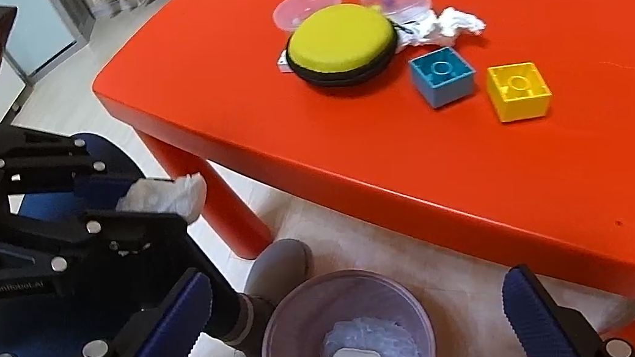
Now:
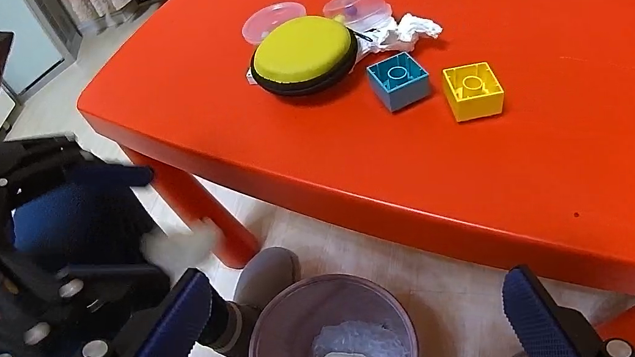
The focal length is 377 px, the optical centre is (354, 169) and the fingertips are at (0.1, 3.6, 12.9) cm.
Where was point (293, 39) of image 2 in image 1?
[332, 27]
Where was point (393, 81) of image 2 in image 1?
[437, 76]
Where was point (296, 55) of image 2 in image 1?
[335, 45]
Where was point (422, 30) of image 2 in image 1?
[464, 26]
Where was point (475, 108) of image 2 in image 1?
[520, 109]
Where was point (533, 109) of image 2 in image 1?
[574, 112]
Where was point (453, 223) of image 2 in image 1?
[496, 226]
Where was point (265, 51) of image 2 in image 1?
[301, 39]
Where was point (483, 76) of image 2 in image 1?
[529, 76]
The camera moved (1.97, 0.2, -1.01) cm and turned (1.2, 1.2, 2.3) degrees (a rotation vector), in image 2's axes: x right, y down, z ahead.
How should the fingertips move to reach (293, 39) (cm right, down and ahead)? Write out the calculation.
Match in image 1: (332, 27)
Lens distortion: small
Without the rotation = (332, 27) rotated by (-1.2, -1.2, -2.3) degrees = (319, 37)
Disparity in x = 319 - 293 = 26 px
Pixels from centre = 319 - 354 = -35 px
Depth = (focal length * move right - pixels from centre * move ahead) / disparity = (377 * 1.97 - (-35) * (-1.01)) / 26 = (742.69 - 35.35) / 26 = 707.34 / 26 = 27.2 cm
Right of the camera ≈ -4.7 cm
Down from the camera ≈ -9.9 cm
Offset = (right, down, depth) - fingertips = (-4.7, -9.9, 27.2) - (0.1, 3.6, 12.9) = (-4.8, -13.5, 14.3) cm
Between the fingers? no
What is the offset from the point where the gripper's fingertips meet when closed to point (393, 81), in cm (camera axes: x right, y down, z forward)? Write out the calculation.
Match in image 1: (437, 76)
Lens distortion: too large to triangulate
Depth ≈ 24.2 cm
Right of the camera ≈ 2.5 cm
Down from the camera ≈ -5.8 cm
Offset = (right, down, depth) - fingertips = (2.5, -5.8, 24.2) - (0.1, 3.6, 12.9) = (2.4, -9.4, 11.3) cm
Between the fingers? no
